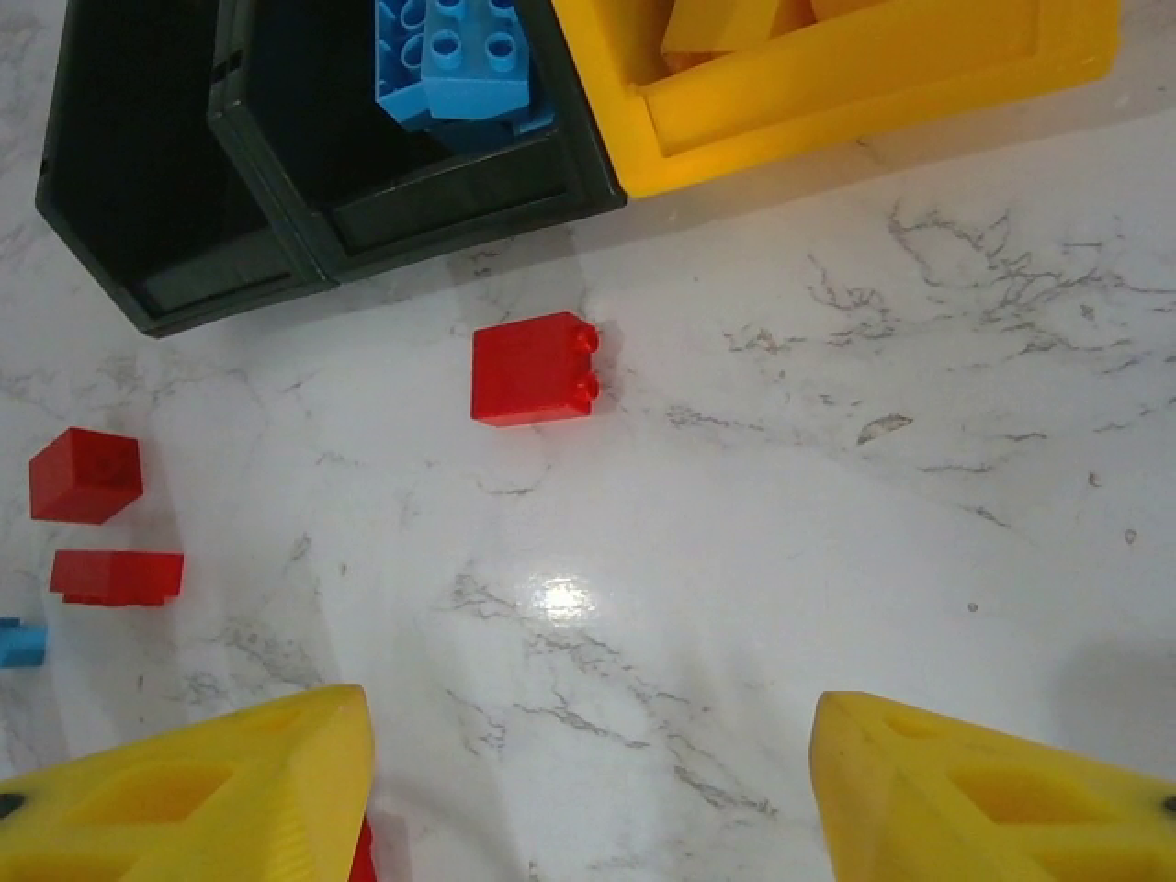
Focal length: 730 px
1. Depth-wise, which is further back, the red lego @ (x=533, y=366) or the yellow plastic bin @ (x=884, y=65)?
That would be the red lego.
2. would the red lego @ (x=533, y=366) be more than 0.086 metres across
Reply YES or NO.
NO
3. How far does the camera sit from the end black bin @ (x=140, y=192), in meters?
0.316 metres or so.
